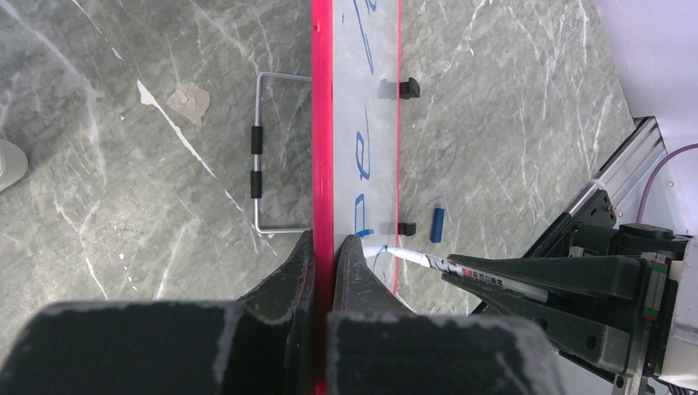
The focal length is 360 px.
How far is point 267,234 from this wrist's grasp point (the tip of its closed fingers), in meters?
0.211

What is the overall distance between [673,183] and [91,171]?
906mm

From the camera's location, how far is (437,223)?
42.8 centimetres

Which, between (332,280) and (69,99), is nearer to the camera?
(332,280)

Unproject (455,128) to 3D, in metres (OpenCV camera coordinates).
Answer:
(0.132, -0.087, 0.437)

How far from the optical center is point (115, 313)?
3.4cm

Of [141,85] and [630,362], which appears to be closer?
[630,362]

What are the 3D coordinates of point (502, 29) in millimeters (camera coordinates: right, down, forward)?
(201, -222, 459)

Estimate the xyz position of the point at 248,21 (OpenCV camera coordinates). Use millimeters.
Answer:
(-92, -164, 325)

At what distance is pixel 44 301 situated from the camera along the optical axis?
0.276 meters

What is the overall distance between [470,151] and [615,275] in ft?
0.932

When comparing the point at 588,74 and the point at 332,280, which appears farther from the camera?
the point at 588,74

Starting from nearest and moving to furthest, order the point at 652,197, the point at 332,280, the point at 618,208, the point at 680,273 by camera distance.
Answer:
the point at 332,280, the point at 680,273, the point at 618,208, the point at 652,197

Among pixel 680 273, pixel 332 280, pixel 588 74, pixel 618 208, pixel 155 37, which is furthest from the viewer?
pixel 618 208

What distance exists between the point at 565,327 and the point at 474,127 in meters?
0.300

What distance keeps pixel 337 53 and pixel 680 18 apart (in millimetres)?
655

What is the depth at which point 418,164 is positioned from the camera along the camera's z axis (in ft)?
1.367

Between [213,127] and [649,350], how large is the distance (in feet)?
1.112

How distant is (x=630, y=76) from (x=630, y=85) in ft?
0.060

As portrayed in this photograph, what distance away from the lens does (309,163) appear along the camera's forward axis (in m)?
0.359

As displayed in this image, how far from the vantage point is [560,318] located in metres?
0.205

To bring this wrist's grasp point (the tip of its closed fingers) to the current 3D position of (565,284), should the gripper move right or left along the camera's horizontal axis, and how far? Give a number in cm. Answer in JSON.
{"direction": "right", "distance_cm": 13.5}

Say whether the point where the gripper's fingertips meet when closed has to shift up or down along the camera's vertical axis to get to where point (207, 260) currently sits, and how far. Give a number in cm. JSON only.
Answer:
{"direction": "down", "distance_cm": 3.8}

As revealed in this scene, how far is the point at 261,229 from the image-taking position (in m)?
0.343

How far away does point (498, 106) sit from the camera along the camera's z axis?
1.523 ft

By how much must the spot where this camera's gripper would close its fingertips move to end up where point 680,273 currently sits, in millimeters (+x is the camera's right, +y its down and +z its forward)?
(171, 19, 26)

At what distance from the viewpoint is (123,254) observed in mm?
296
